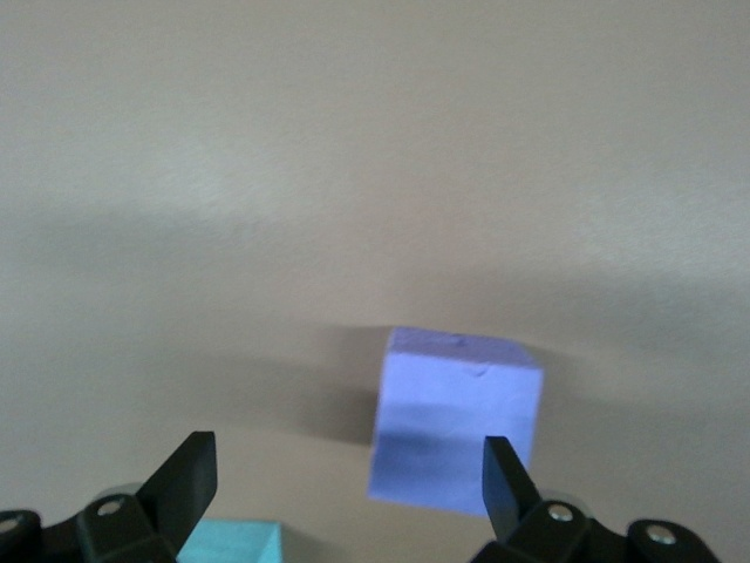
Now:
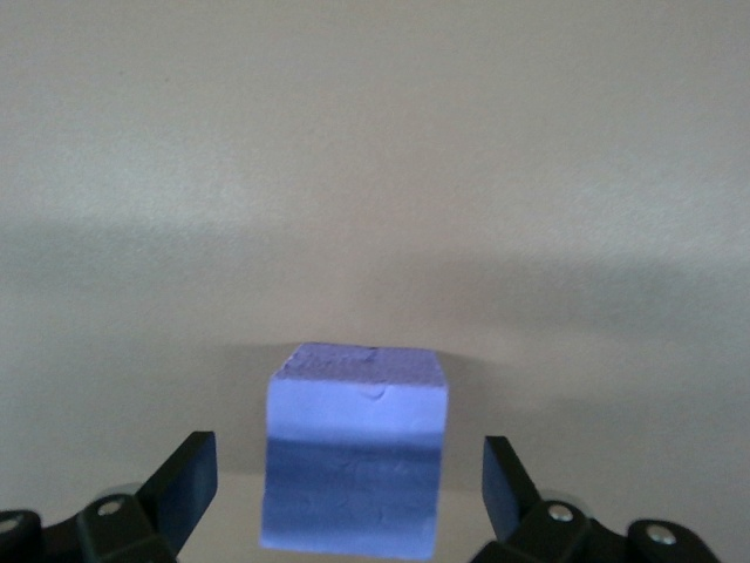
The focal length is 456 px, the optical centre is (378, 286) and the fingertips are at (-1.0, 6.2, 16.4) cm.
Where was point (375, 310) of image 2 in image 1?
[461, 302]
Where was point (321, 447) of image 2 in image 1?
[427, 416]
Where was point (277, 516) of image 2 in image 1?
[383, 474]
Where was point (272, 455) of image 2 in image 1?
[383, 420]
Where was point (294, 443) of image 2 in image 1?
[403, 411]
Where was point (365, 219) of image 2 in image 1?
[457, 220]
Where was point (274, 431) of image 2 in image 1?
[388, 398]
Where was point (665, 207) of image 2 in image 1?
[740, 222]
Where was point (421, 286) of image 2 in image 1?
[505, 283]
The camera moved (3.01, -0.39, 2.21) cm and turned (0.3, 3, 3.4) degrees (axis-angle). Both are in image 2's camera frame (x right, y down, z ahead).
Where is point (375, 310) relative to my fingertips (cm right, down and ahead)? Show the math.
Same point in image 1: (461, 302)
Lens distortion: small
Without the rotation = (461, 302) rotated by (-0.3, -3, -3.4) degrees = (437, 300)
Parallax in x = 437 − 375 = 62 px
Pixels from centre = 437 − 378 = 59 px
Depth = (focal length × move right − pixels from centre × move ahead) ÷ parallax = (456 × 3.01 − 59 × 2.21) ÷ 62 = (1372.56 − 130.39) ÷ 62 = 1242.17 ÷ 62 = 20.0 cm
Right of the camera = (x − centre x) × depth ÷ focal length = (375 − 378) × 20.0 ÷ 456 = -0.1 cm
Down from the camera = (y − centre y) × depth ÷ focal length = (310 − 286) × 20.0 ÷ 456 = 1.1 cm
Offset = (right, down, depth) − fingertips = (-0.1, 1.1, 20.0) − (-1.0, 6.2, 16.4) = (0.9, -5.1, 3.6) cm
Would the fingertips close on that exact spot? no
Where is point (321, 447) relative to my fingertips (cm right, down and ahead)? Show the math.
Same point in image 1: (427, 416)
Lens distortion: small
Without the rotation = (427, 416) rotated by (-0.3, -3, -3.4) degrees = (411, 416)
Parallax in x = 411 − 321 = 90 px
Pixels from centre = 411 − 378 = 33 px
Depth = (focal length × move right − pixels from centre × move ahead) ÷ parallax = (456 × 3.01 − 33 × 2.21) ÷ 90 = (1372.56 − 72.93) ÷ 90 = 1299.63 ÷ 90 = 14.4 cm
Right of the camera = (x − centre x) × depth ÷ focal length = (321 − 378) × 14.4 ÷ 456 = -1.8 cm
Down from the camera = (y − centre y) × depth ÷ focal length = (447 − 286) × 14.4 ÷ 456 = 5.1 cm
Offset = (right, down, depth) − fingertips = (-1.8, 5.1, 14.4) − (-1.0, 6.2, 16.4) = (-0.8, -1.1, -2.0) cm
Would the fingertips close on that exact spot? maybe
